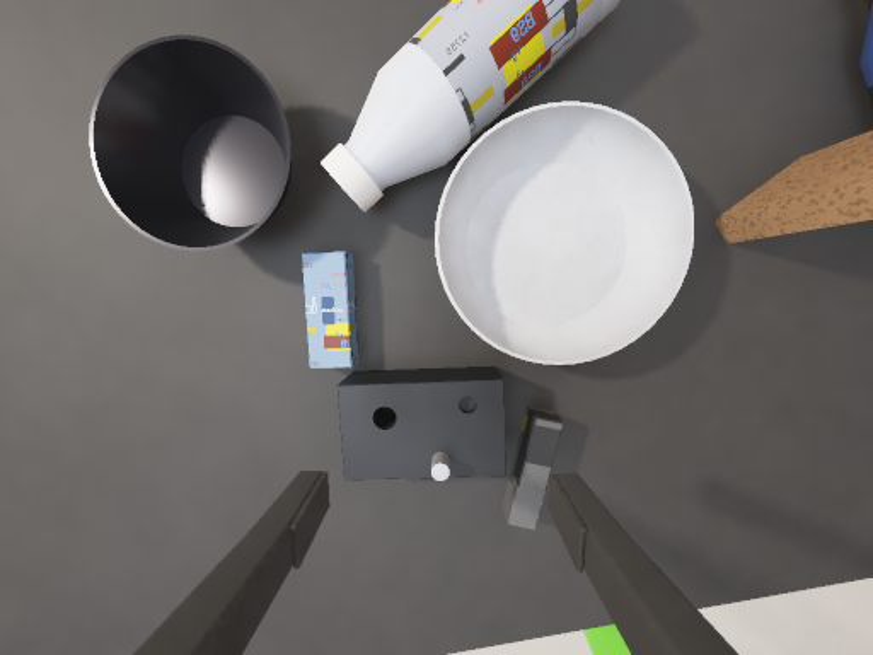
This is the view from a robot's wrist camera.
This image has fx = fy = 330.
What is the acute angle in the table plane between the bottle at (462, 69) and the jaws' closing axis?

roughly 42°

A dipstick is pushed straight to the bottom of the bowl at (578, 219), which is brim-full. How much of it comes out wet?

roughly 1.0 inches

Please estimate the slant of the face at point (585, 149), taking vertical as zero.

roughly 44°

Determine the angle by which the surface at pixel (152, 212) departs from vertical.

roughly 26°

